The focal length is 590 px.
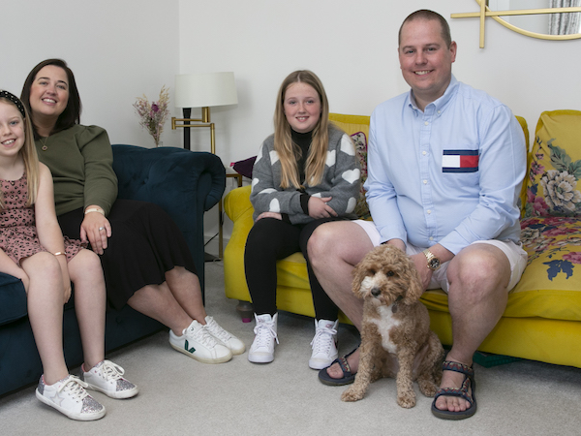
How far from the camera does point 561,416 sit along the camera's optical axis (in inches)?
67.5

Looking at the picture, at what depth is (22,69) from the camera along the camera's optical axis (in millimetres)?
2771

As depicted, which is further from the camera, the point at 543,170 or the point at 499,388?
the point at 543,170

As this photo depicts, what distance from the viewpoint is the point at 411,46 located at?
1.84 meters

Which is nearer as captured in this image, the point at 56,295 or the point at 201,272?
the point at 56,295

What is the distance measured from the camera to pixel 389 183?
6.75 ft

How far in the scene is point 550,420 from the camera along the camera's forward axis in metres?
1.69

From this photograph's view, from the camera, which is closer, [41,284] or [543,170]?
[41,284]

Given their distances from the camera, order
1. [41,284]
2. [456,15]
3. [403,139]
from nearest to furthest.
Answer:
[41,284] < [403,139] < [456,15]

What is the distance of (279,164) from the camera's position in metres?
2.26

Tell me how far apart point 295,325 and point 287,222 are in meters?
0.49

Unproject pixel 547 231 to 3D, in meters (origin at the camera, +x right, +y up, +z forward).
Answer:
(0.96, -0.05, 2.23)

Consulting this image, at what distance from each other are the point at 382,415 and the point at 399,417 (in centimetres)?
5

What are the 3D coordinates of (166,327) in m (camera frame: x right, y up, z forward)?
(-0.50, -0.44, 2.33)

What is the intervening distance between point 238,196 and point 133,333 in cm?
79

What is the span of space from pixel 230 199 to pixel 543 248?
1.28 metres

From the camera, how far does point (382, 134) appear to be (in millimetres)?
2030

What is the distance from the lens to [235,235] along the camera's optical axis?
2451 mm

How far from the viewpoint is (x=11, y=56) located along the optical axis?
8.90ft

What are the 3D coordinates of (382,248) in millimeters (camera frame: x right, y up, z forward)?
(258, -86, 1672)

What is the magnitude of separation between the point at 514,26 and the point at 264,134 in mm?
1482

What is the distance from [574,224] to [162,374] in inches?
64.2

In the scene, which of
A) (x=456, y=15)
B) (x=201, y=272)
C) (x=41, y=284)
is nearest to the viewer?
(x=41, y=284)
